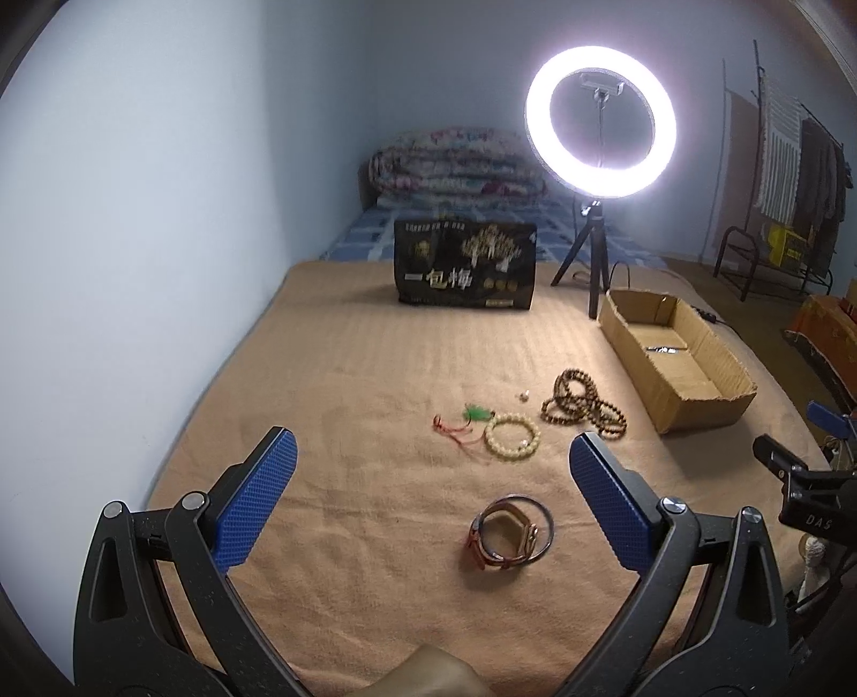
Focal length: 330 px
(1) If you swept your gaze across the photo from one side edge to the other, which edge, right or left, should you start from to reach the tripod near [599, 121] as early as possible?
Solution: right
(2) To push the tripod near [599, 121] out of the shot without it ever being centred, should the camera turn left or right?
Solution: left
